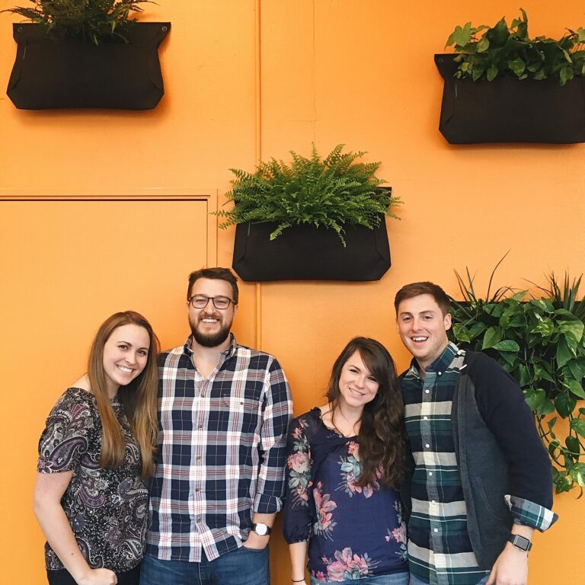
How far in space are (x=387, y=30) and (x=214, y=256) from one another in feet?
4.69

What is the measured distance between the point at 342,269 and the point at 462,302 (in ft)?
1.92

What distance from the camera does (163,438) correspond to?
81.2 inches

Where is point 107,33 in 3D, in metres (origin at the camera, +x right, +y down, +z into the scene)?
(-0.87, -1.22, 2.50)

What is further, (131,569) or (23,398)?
(23,398)

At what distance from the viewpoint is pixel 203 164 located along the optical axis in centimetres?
262

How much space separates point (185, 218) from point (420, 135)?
1.23 meters

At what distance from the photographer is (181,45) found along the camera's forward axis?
2660 mm

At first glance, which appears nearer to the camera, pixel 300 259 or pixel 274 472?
pixel 274 472

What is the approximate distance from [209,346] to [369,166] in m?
1.11

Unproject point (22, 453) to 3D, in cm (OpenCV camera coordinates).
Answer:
(-127, 76, 250)

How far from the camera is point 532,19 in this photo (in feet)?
8.73

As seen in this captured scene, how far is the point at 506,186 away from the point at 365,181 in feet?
2.38

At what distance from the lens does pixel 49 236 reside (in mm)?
2590

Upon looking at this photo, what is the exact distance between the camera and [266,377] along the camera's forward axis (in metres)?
2.17

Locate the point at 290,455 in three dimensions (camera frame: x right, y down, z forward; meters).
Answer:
(-0.01, 0.61, 1.99)

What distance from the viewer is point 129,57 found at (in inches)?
98.7

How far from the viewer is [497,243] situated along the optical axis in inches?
102

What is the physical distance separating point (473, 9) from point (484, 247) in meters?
1.21

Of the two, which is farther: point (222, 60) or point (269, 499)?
point (222, 60)

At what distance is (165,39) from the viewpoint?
2.65 m
